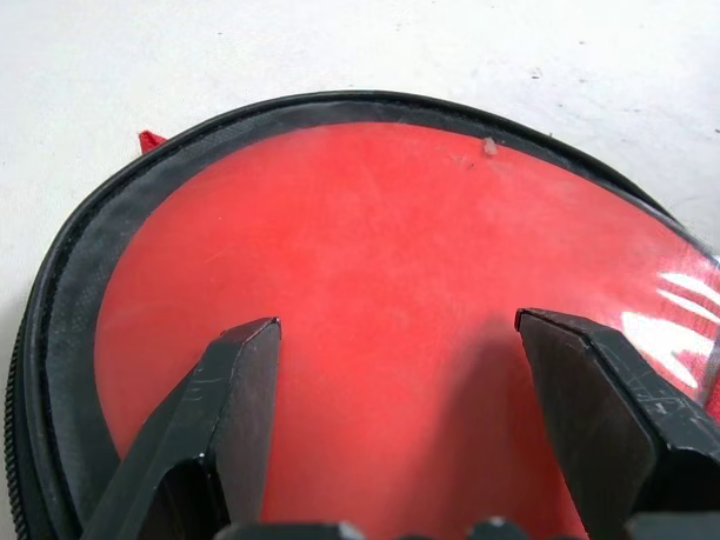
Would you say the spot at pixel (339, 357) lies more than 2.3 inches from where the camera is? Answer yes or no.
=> yes
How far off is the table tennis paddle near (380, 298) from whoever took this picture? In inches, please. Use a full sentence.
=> The table tennis paddle near (380, 298) sits 4.6 inches from the camera.
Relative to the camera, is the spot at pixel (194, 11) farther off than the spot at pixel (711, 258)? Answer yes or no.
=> yes
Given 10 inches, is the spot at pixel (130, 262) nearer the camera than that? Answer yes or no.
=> yes
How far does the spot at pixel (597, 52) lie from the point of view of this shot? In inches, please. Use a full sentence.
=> From where the picture was taken, the spot at pixel (597, 52) is about 9.4 inches away.
